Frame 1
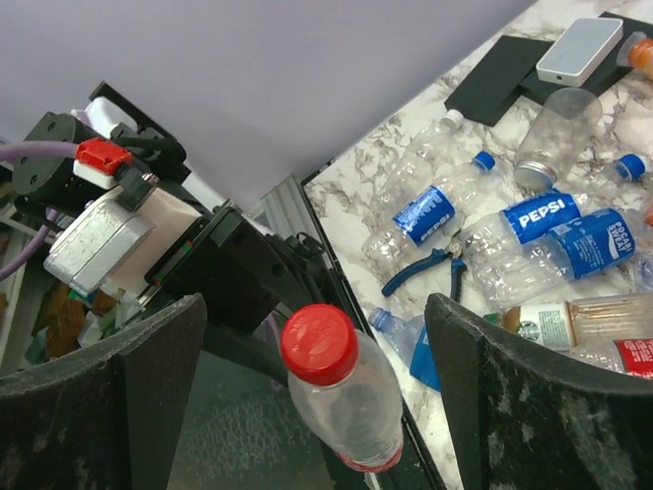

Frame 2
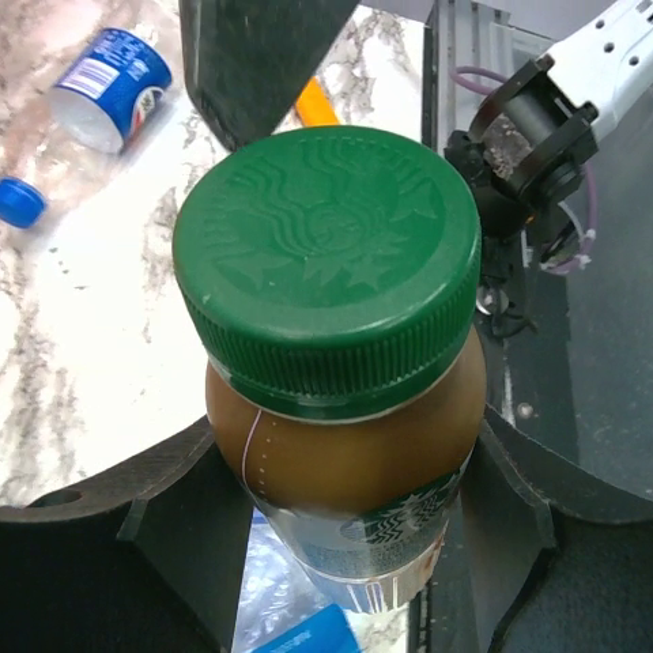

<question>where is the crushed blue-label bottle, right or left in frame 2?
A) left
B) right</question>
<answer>A</answer>
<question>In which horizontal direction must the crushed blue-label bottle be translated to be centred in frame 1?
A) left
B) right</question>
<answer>A</answer>
